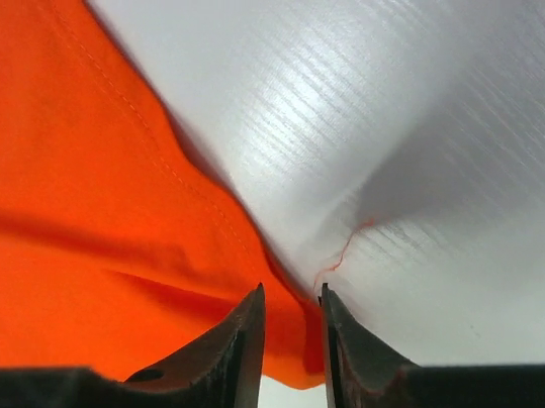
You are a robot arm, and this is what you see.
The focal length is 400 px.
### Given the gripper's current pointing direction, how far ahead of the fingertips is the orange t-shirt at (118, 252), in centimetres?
5.6

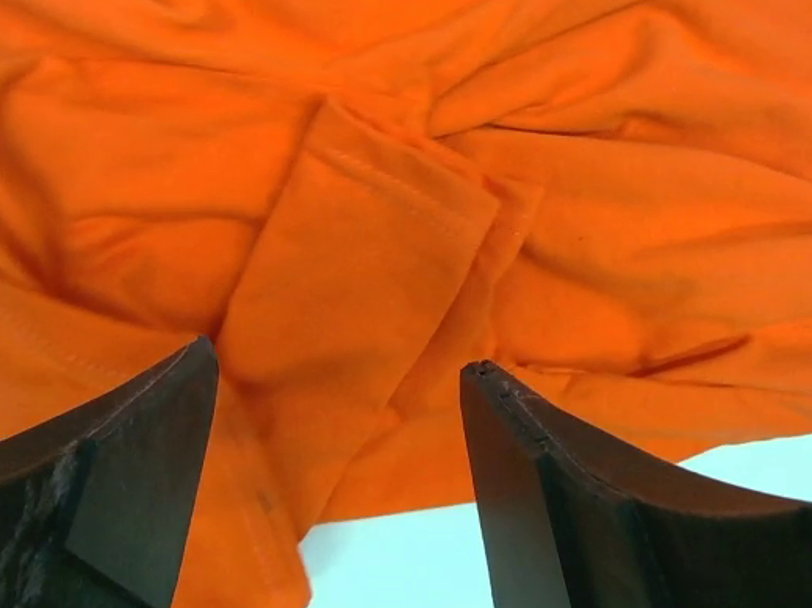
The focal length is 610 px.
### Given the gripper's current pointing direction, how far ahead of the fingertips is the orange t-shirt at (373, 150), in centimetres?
8.0

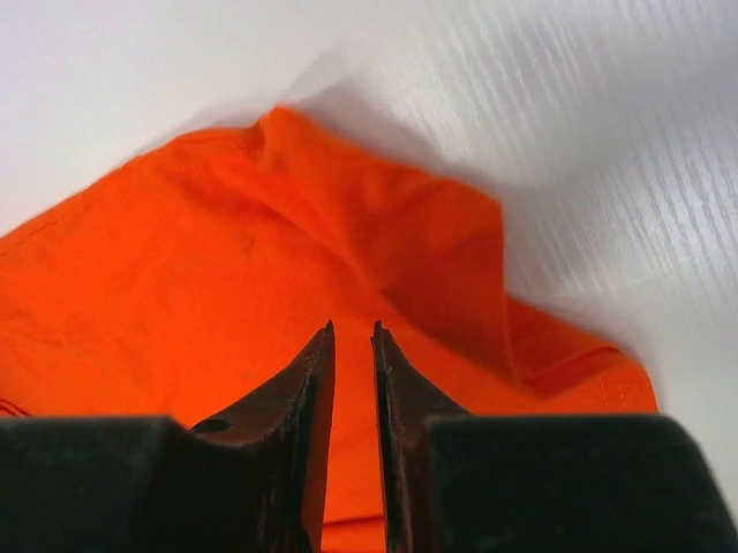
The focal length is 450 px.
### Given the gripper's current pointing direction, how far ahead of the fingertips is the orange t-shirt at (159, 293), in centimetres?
6.7

